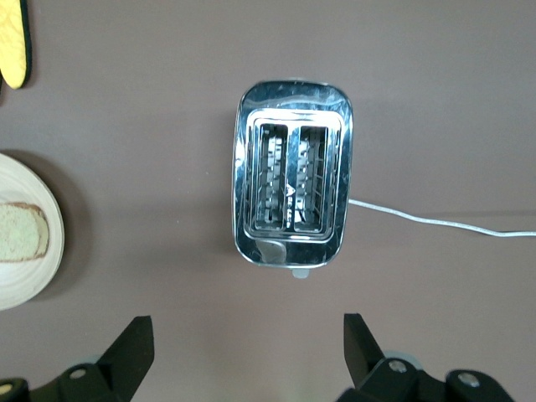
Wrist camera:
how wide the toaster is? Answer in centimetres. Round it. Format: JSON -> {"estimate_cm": 15}
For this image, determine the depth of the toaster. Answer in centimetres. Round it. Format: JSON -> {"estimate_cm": 43}
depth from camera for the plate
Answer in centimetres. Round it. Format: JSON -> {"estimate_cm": 61}
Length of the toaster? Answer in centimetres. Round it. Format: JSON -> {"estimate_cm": 24}
